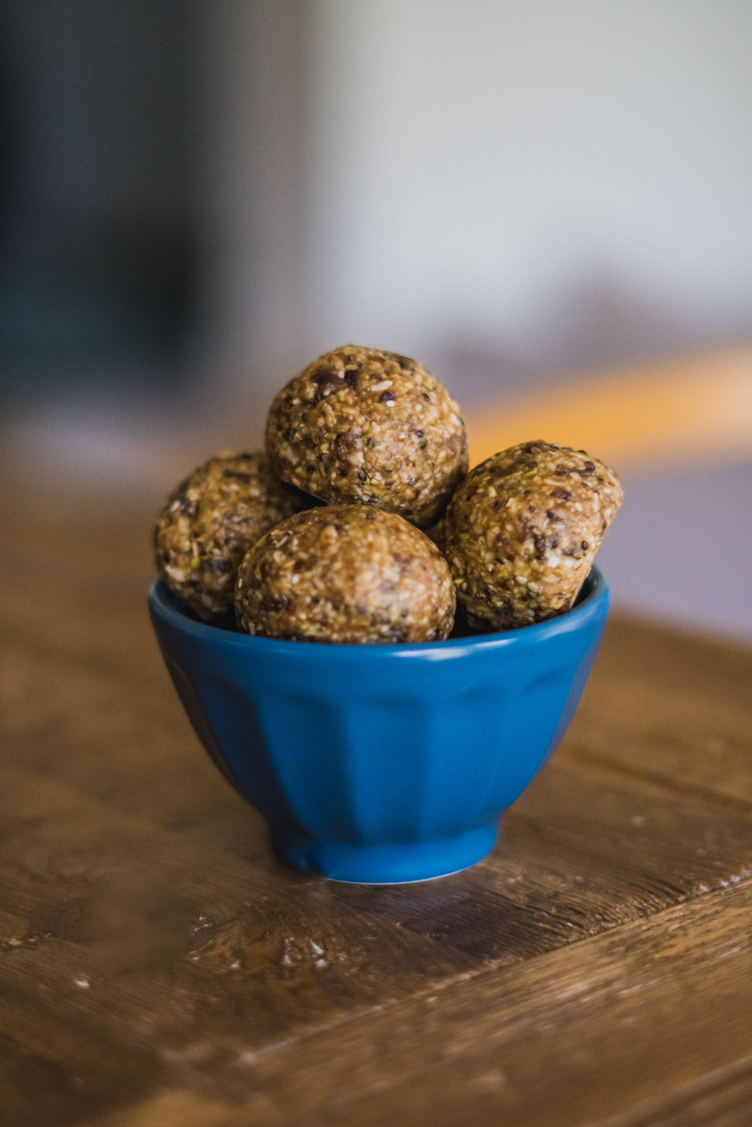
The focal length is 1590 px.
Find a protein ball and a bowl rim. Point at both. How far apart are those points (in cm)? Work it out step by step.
Protein ball: at (346, 580), depth ≈ 31.5 cm
Bowl rim: at (379, 652), depth ≈ 31.4 cm
Difference across the image ≈ 1.6 cm
Depth difference = 31.5 - 31.4 = 0.1 cm
Total distance = sqrt(difference across the image^2 + depth difference^2) = sqrt(1.6^2 + 0.1^2) = 1.6 cm
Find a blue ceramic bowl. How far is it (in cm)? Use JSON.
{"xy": [382, 734], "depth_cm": 32.4}
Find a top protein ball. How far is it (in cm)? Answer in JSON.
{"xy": [370, 433], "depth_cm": 33.8}
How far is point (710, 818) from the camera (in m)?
0.376
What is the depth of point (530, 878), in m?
0.346
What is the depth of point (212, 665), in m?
0.326
